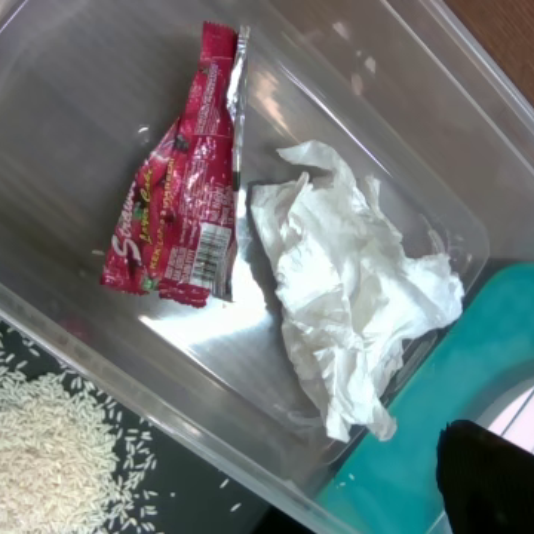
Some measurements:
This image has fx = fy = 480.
Side offset from my fingertips to the white napkin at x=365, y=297? Report lengths in centimeters.
Answer:
8 cm right
What lateral offset do the fingertips have to make up to be aligned with the red wrapper at x=171, y=252? Report lengths in centimeters.
Answer:
2 cm left
How far forward must the end effector still travel before its fingertips draw level with the red wrapper at x=171, y=252? Report lengths in centimeters.
Answer:
16 cm
Forward gap along the approach axis between gripper tips and the white napkin? Report lengths in centimeters.
Answer:
15 cm
